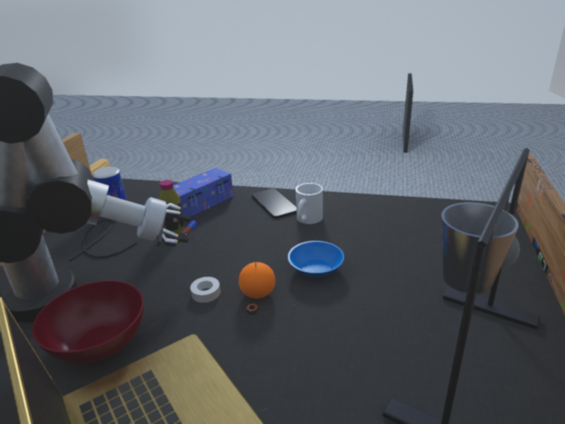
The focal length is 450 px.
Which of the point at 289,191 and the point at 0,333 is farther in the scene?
the point at 289,191

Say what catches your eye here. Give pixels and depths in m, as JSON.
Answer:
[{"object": "box", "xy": [204, 191], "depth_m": 1.186}, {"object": "mug", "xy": [309, 203], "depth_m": 1.093}, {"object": "bowl", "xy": [89, 321], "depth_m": 0.827}]

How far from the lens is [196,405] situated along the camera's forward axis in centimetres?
65.7

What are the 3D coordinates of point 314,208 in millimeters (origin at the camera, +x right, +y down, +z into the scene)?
(78, -9, 1101)

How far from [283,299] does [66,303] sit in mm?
396

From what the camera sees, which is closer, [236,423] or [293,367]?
[236,423]

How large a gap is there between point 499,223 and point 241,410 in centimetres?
44.0

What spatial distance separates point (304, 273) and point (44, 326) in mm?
474

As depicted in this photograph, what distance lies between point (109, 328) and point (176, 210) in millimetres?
269

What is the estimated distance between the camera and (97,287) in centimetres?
83.9

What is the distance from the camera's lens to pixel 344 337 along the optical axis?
0.780 metres

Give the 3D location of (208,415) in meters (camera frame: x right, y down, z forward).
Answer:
(-0.105, 0.290, 0.641)

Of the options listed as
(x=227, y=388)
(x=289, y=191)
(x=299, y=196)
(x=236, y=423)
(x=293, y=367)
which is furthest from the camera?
(x=289, y=191)

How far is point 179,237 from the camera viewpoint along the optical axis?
2.953 ft

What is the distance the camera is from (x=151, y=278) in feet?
3.125

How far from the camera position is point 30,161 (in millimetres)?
751

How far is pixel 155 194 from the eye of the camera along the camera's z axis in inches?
51.26

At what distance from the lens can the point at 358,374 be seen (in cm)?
71.0
